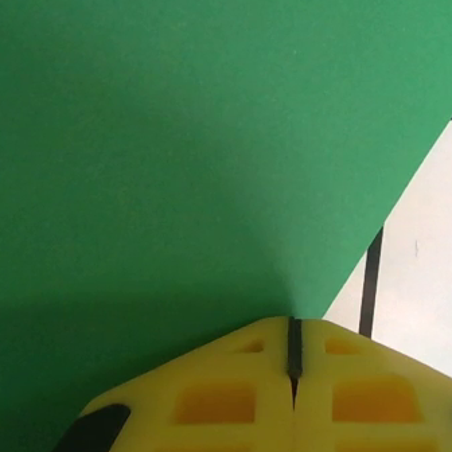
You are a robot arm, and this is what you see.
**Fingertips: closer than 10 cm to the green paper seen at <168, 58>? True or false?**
true

